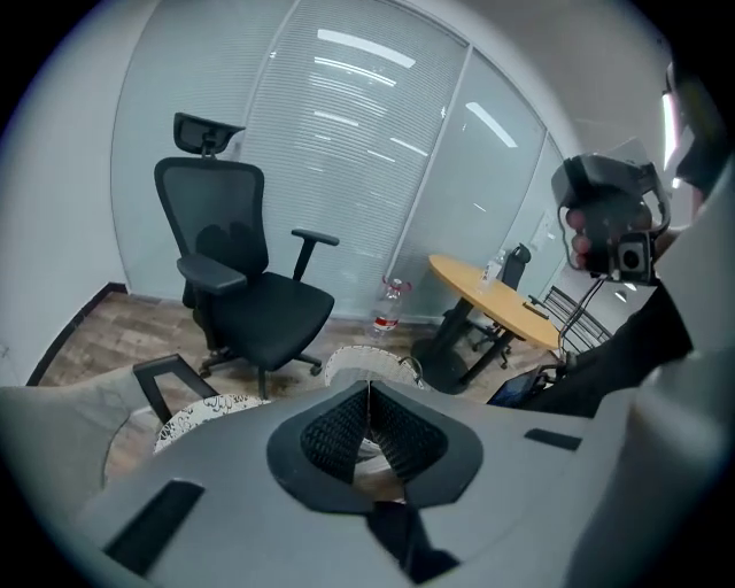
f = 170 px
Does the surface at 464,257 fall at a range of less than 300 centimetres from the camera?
Yep
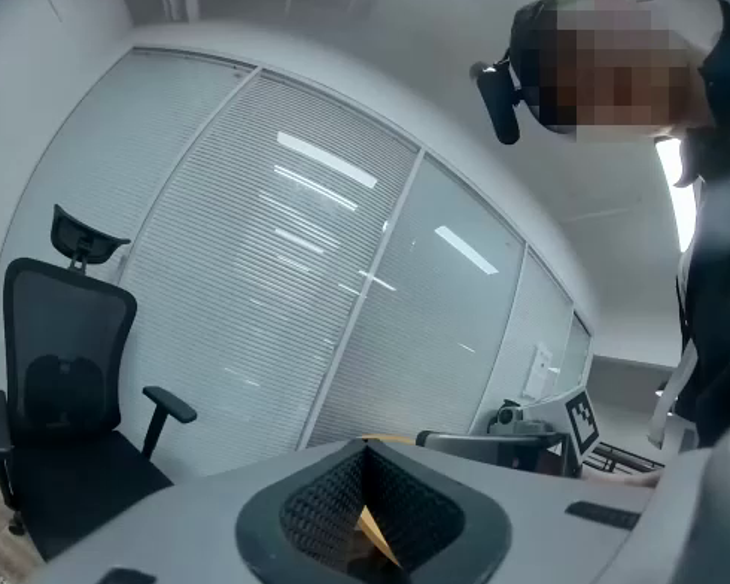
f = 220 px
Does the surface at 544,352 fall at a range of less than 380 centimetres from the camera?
Yep
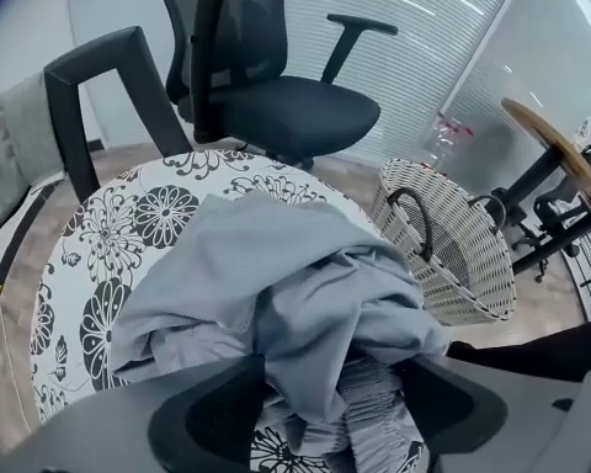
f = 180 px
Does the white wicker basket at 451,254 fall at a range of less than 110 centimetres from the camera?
Yep
